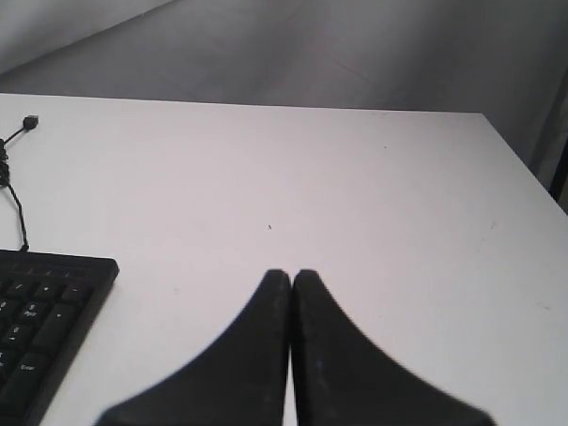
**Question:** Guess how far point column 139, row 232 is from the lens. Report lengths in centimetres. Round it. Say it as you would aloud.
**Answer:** Forty-one centimetres.

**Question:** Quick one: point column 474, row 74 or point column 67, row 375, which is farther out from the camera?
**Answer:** Point column 474, row 74.

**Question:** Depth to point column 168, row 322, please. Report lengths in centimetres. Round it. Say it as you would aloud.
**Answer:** Thirty-three centimetres.

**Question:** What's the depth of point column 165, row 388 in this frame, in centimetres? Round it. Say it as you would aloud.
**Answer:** Six centimetres.

